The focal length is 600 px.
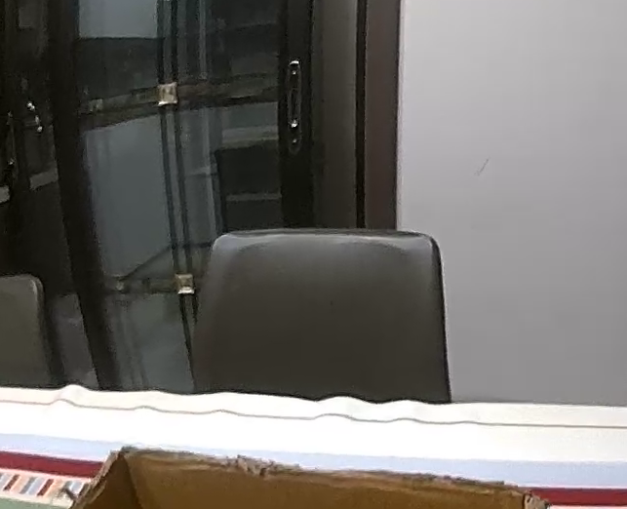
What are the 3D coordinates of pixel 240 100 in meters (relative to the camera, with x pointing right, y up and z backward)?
(-0.191, 0.384, -1.464)

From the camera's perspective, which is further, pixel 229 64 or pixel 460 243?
pixel 229 64

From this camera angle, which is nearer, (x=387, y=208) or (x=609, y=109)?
(x=609, y=109)

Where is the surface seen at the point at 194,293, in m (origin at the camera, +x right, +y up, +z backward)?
(-0.328, -0.097, -1.642)

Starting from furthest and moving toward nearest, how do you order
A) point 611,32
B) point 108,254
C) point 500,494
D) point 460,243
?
point 108,254
point 460,243
point 611,32
point 500,494

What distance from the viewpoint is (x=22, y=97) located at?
1642 millimetres

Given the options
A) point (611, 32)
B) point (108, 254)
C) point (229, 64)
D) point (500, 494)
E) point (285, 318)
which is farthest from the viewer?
point (108, 254)

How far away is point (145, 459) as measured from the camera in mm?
318

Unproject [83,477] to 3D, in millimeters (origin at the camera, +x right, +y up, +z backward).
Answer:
(-242, -206, -550)

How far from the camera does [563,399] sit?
135.8 centimetres

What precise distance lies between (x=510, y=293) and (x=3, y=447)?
3.551ft

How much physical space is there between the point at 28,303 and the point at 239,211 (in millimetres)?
767

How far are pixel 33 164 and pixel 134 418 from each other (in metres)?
1.338

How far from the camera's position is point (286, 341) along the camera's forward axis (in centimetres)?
90.6

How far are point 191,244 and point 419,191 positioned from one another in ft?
2.131

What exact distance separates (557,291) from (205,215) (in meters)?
0.903

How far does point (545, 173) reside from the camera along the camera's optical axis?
4.011ft

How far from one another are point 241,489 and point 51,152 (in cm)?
163.3

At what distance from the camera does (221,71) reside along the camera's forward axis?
4.768 ft

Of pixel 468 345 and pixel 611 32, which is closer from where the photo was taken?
pixel 611 32

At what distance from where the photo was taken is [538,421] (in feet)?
1.888

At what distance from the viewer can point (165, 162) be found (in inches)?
61.57

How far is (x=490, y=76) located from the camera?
1195 millimetres
